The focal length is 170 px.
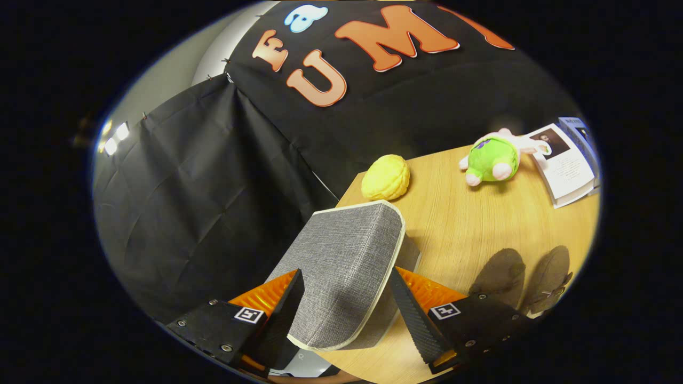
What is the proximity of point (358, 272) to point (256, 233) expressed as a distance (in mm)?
785

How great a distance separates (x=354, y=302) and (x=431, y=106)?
0.658 meters

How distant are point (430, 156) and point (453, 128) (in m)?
0.154

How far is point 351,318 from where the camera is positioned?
0.165 m

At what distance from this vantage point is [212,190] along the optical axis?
70.1 cm

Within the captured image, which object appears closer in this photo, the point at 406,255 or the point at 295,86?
the point at 406,255

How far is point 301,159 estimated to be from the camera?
3.169ft

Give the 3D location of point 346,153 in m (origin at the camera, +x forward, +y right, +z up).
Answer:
(0.869, -0.001, 0.264)

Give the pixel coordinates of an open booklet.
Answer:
(568,162)

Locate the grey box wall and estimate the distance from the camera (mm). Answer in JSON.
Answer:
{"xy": [410, 255], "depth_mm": 292}

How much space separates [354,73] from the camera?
19.48 inches

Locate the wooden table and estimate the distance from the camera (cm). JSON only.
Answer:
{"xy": [459, 224], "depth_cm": 31.7}

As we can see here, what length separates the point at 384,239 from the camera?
0.229 metres

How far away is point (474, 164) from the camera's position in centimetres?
30.6

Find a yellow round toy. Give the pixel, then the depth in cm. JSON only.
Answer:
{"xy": [385, 177], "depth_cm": 48.8}

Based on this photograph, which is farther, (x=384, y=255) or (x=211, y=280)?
(x=211, y=280)

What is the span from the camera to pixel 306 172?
978 millimetres

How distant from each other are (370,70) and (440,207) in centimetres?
57.7

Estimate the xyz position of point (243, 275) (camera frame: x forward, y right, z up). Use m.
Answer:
(0.721, -0.543, -0.462)

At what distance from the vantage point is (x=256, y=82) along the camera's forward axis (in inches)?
27.01

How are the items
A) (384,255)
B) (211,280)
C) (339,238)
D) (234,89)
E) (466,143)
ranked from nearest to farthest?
(384,255) < (339,238) < (466,143) < (211,280) < (234,89)
